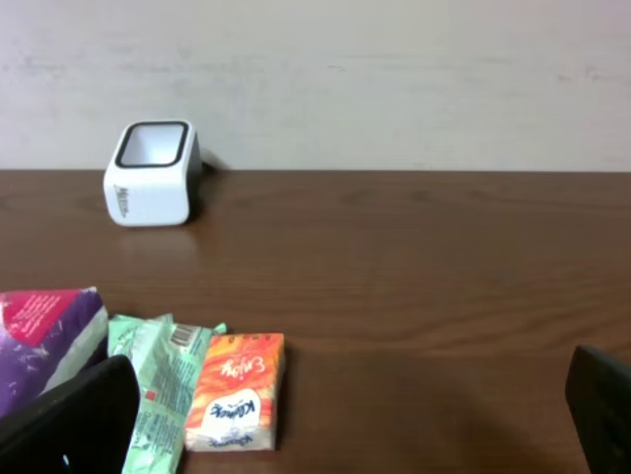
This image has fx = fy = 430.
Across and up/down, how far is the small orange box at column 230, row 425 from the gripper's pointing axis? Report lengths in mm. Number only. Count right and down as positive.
[-65, 126]
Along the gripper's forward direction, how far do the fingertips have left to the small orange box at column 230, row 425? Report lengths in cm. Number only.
10.1
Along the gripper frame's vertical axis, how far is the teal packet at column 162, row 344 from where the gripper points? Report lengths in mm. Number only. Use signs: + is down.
111
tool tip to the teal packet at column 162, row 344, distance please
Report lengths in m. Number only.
0.224
